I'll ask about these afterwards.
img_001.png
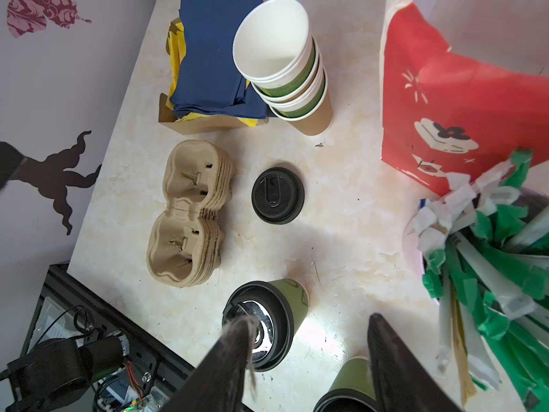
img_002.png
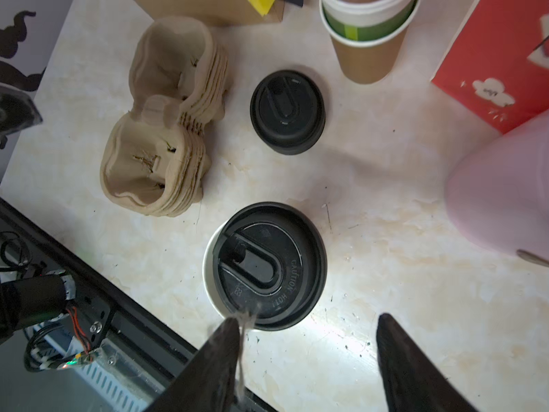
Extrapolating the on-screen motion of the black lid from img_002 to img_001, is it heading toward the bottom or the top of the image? The bottom
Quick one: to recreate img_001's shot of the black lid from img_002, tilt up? Yes
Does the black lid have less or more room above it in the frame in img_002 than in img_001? Less
